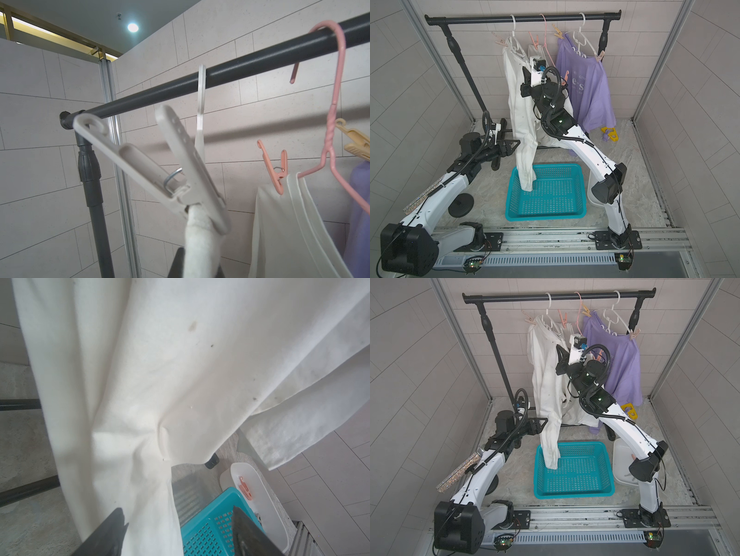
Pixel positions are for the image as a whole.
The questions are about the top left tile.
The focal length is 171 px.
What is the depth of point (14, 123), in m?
0.443
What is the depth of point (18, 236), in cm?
43.6
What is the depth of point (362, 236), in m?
0.235
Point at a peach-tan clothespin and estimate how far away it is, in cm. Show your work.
Position in the image: (364, 150)
Opposite edges: (354, 154), (367, 135)
Size in the image = sqrt((367 - 354)^2 + (154 - 135)^2) = 23 px
Physical size ≈ 3.1 cm
Depth = focal length * physical size / size in the image = 171 * 3.1 / 23 = 23.0 cm
